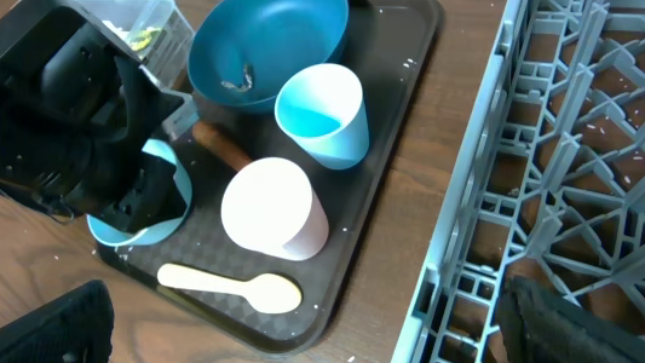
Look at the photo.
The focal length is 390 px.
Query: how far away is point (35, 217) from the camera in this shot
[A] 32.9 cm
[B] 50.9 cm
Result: B
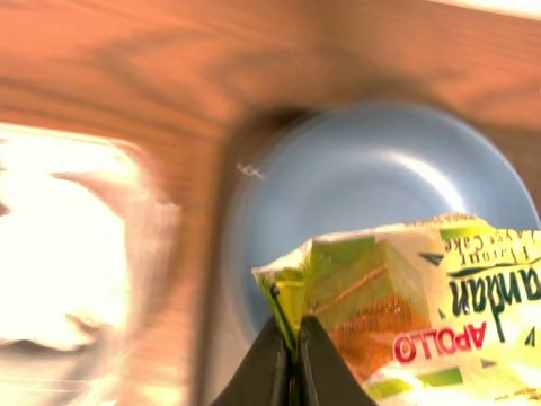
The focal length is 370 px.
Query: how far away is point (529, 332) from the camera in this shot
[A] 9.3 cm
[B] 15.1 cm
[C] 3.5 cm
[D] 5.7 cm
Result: A
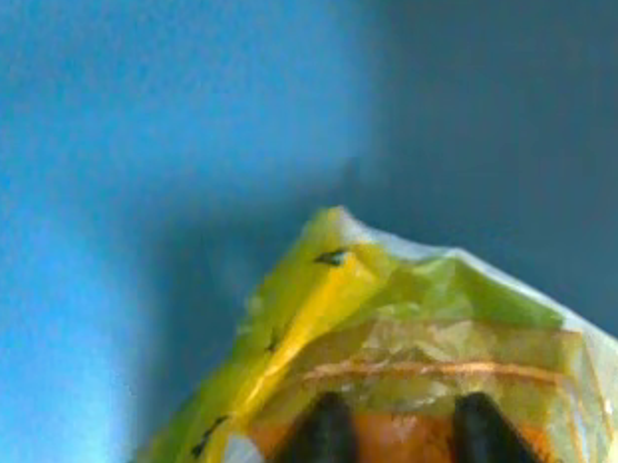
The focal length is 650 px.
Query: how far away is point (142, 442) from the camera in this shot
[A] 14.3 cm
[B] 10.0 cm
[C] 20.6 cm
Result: B
